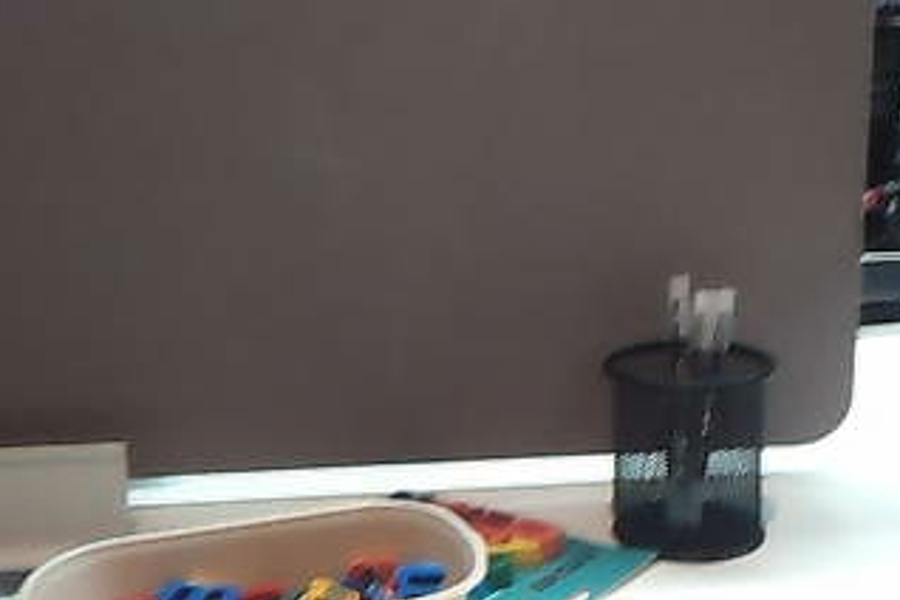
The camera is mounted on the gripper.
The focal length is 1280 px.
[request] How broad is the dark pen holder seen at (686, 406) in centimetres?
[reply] That'd be about 7.5 cm.
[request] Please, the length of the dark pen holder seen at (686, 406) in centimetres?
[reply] Probably 11.5 cm.
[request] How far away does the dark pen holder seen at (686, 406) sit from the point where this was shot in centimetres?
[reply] Approximately 64.6 cm.
